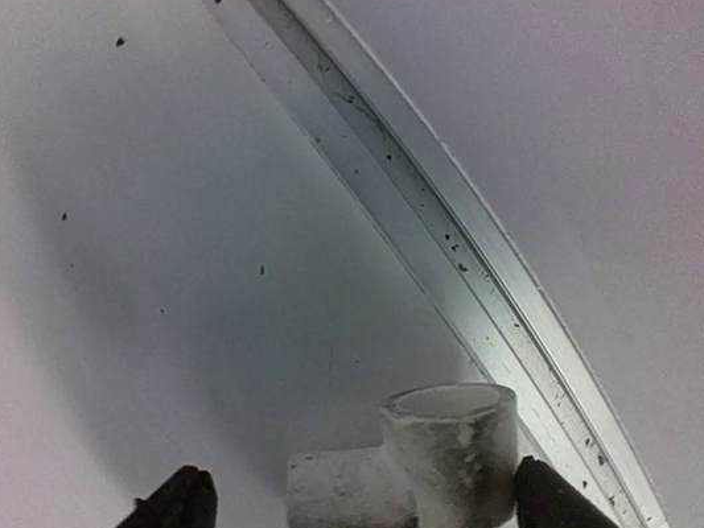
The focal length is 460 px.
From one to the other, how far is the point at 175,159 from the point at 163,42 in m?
0.04

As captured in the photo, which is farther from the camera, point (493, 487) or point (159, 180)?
point (159, 180)

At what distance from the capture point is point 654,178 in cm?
12.2

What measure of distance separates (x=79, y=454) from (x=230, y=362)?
0.07 meters

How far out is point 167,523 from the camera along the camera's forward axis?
0.233ft

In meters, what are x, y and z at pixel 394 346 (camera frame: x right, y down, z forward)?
(0.012, 0.023, 0.127)

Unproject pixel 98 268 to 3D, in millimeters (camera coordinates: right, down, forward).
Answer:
(-77, 1, 124)

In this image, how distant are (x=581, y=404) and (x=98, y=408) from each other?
15.3cm

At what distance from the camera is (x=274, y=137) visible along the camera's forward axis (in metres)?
0.12

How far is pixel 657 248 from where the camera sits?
0.410 feet

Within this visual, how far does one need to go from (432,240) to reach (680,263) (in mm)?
88

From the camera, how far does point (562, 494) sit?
0.07 meters

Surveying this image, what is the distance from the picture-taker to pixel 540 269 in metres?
0.13

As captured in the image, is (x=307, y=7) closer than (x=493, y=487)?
No

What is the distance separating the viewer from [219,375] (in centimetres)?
12.6

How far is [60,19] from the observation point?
12.2 centimetres

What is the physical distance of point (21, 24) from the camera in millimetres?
121

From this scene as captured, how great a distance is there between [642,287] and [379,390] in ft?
0.30

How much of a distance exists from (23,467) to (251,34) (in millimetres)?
168

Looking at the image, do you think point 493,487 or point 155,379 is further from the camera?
point 155,379

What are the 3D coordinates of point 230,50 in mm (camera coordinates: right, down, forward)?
(-37, -64, 124)
